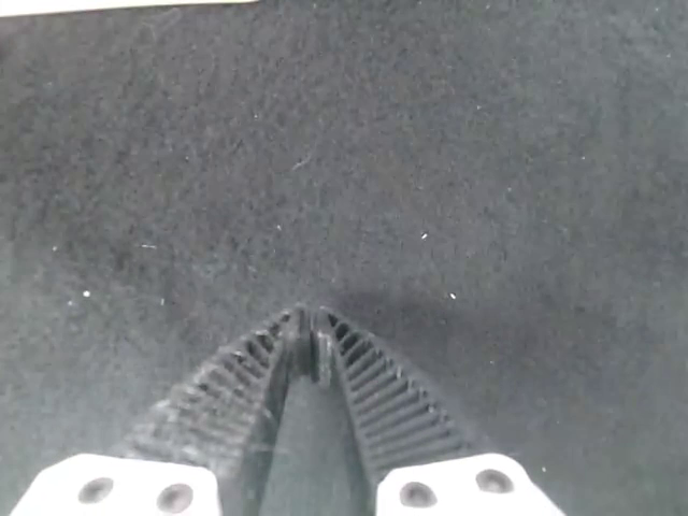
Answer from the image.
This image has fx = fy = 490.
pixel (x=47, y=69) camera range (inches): 6
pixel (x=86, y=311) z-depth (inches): 5
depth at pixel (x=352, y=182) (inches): 6
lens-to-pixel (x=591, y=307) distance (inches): 6
